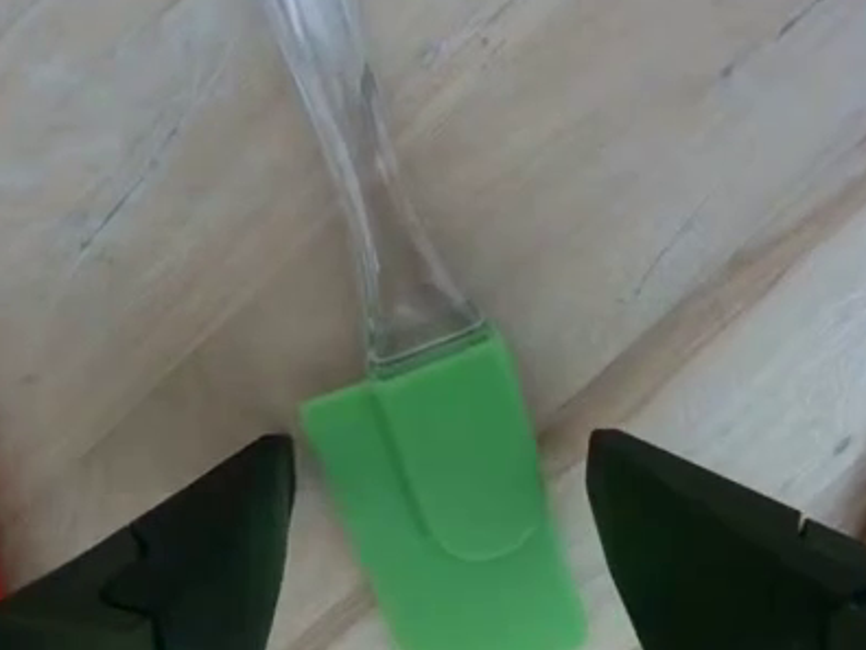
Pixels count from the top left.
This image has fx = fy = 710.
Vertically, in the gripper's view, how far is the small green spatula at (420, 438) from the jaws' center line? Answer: up: 1.2 centimetres
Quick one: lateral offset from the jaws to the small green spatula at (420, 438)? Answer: left: 0.3 centimetres
